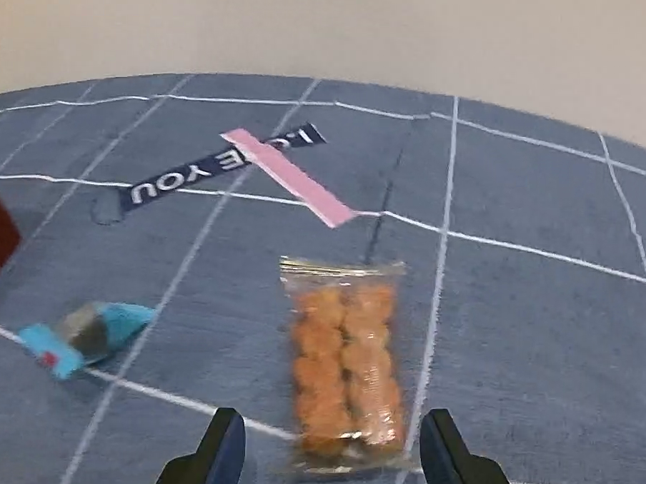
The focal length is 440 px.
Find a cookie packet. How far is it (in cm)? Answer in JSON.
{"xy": [346, 390], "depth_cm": 15.3}
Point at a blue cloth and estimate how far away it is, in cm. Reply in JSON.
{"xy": [533, 325], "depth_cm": 18.6}
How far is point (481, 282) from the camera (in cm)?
20.3
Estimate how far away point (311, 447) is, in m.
0.145
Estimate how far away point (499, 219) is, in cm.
22.9
